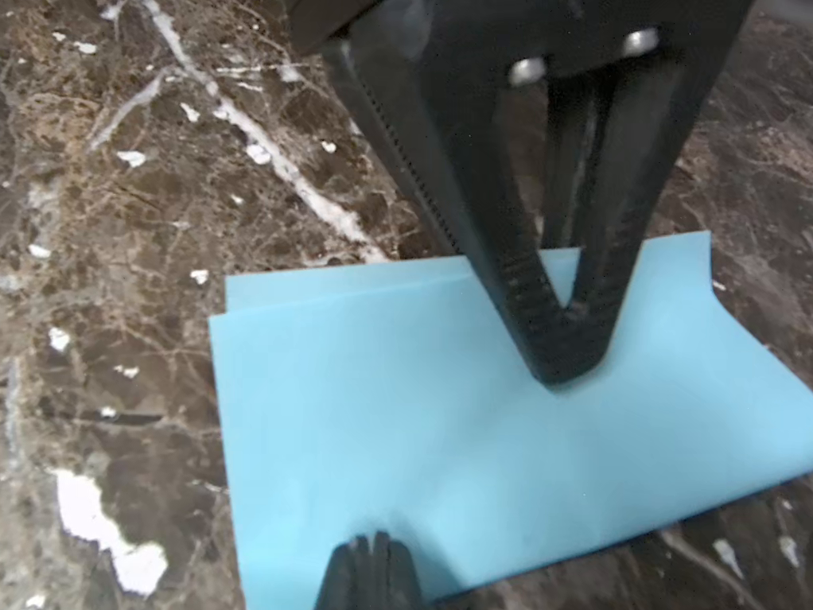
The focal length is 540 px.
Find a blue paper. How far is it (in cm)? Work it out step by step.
Position in the image: (394, 425)
Edge pixels: (225, 462), (795, 376)
Size in the image = sqrt((795 - 225)^2 + (462 - 376)^2) = 576 px
Actual size ≈ 12.9 cm
Depth = focal length * actual size / size in the image = 540 * 12.9 / 576 = 12.1 cm
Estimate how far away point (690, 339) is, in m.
0.128
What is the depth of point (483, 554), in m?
0.103
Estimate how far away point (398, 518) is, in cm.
10.5
